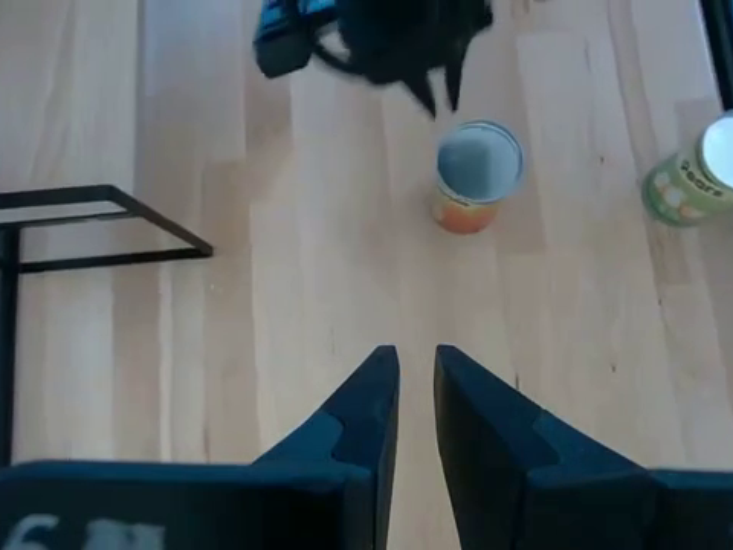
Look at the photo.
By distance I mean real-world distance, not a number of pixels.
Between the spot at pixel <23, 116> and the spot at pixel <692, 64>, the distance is 60.0 cm.
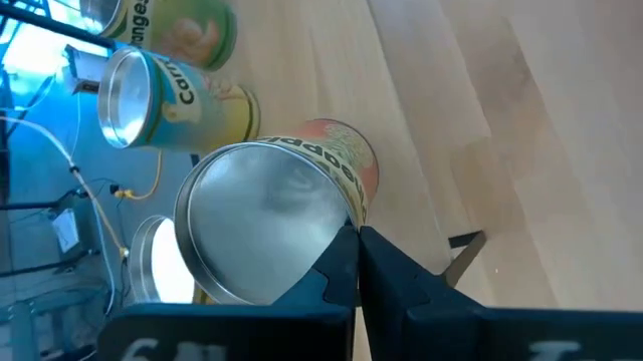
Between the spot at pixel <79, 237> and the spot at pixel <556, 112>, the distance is 314.4 cm.
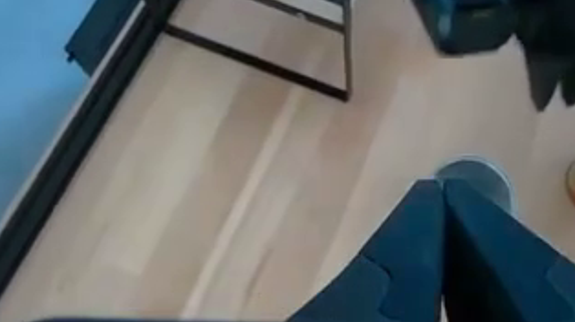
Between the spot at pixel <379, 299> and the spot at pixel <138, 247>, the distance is 50.9 cm.
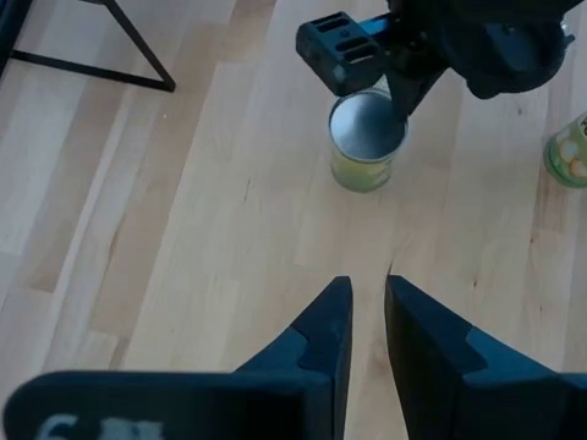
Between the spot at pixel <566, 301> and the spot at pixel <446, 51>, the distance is 29.9 cm.
